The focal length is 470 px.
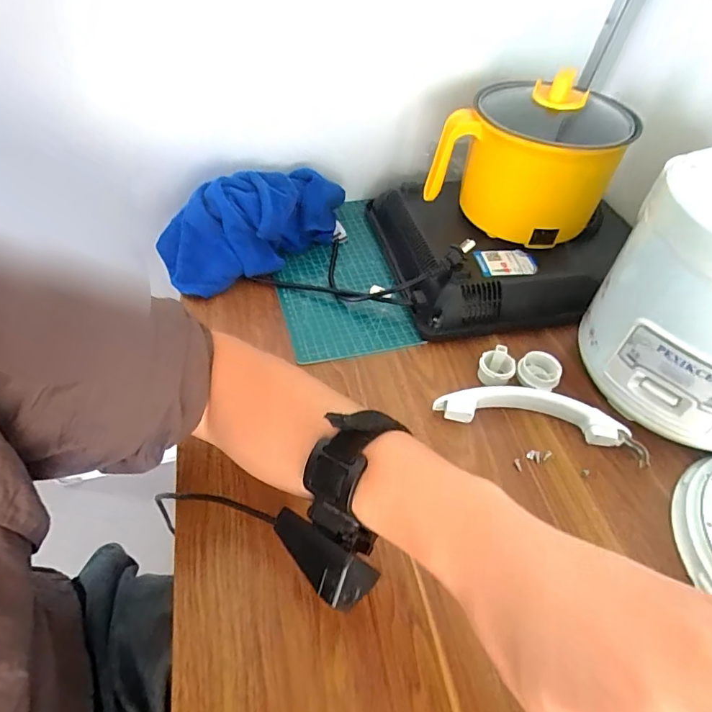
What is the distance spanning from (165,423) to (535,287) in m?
0.413

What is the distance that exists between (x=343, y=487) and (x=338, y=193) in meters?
0.492

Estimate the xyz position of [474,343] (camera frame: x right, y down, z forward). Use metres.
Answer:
(0.131, -0.014, 0.519)

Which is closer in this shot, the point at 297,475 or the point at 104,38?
the point at 297,475

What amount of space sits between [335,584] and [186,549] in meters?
0.162

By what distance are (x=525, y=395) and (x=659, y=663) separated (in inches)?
12.12

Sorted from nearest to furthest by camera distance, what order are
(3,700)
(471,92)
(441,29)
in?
(3,700) < (441,29) < (471,92)

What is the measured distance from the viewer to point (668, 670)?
0.148m

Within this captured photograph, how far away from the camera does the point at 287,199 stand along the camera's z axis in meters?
0.580

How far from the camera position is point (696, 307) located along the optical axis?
1.305ft

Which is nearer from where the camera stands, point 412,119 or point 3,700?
point 3,700

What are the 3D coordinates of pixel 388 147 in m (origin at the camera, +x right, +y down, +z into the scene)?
(0.050, -0.323, 0.732)

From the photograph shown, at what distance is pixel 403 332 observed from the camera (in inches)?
20.70

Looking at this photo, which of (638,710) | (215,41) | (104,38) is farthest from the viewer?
(104,38)

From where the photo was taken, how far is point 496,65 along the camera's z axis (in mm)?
516

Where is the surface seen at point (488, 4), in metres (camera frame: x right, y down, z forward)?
(0.102, -0.271, 0.365)

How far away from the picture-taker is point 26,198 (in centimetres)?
55.2

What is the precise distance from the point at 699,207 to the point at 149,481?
4.013 ft

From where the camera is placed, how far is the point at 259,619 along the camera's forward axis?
12.90 inches

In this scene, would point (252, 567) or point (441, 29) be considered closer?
point (252, 567)

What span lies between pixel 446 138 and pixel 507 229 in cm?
15.1

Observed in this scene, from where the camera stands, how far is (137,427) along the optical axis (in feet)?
0.898

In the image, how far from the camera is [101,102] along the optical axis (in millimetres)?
438
